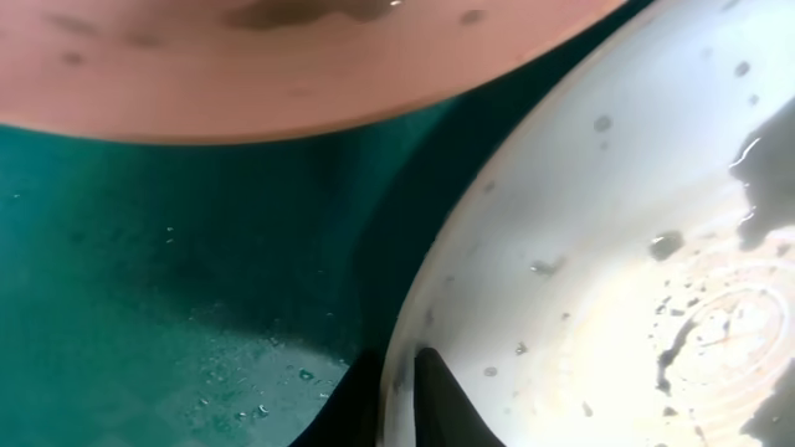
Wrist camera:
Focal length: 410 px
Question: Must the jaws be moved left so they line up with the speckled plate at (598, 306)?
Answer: no

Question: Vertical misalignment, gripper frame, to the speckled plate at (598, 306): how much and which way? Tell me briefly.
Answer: Approximately 0.010 metres up.

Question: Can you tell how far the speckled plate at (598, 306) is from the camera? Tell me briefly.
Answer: 0.100 metres, roughly.

